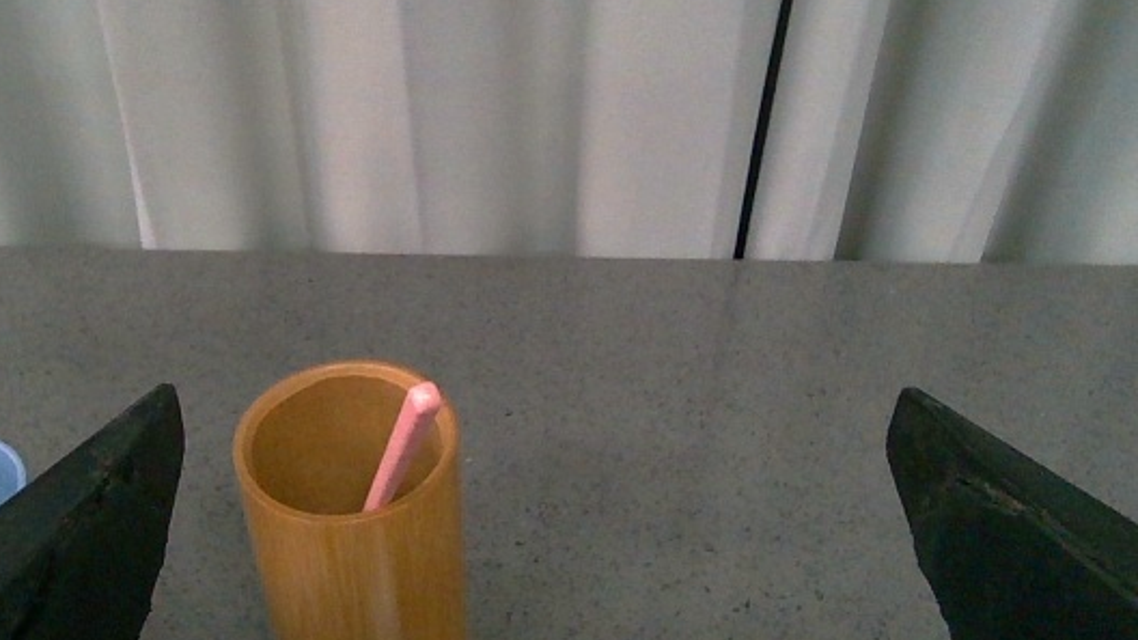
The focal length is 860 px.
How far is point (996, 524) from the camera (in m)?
0.082
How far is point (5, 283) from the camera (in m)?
0.619
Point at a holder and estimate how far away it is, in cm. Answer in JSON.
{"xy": [352, 597], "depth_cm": 28.7}
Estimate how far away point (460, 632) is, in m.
0.340
